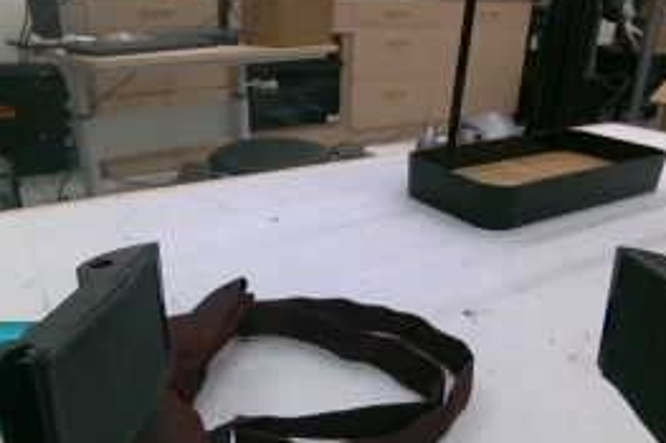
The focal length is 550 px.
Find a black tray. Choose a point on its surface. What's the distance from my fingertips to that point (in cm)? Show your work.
Where the fingertips would meet: at (376, 284), depth ≈ 11.4 cm
Black tray: at (495, 206), depth ≈ 35.1 cm
Forward = object depth − fingertip depth = 35.1 − 11.4 = 23.7 cm
Right of the fingertips ≈ 9.6 cm
Down from the fingertips ≈ -3.4 cm
Distance = √(forward² + right² + down²) = √(23.7² + 9.6² + (-3.4)²) = 25.8 cm
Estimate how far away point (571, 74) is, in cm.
105.6
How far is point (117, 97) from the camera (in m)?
2.262
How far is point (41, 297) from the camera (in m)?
0.268
